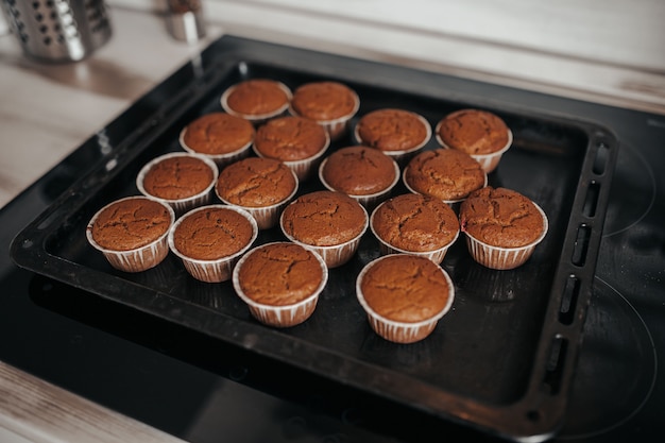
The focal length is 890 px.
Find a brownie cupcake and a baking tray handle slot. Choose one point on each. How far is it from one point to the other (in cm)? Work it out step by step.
Brownie cupcake: pixel (404, 296), depth ≈ 66.5 cm
Baking tray handle slot: pixel (556, 365), depth ≈ 62.1 cm
Gap in the image plane ≈ 11.1 cm
Depth gap = 66.5 - 62.1 = 4.4 cm
Straight-line distance = sqrt(gap in the image plane^2 + depth gap^2) = sqrt(11.1^2 + 4.4^2) = 11.9 cm
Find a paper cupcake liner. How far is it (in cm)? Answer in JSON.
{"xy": [402, 327], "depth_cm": 65.2}
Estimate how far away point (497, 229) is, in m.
0.714
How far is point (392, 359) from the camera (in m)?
0.655
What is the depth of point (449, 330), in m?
0.672
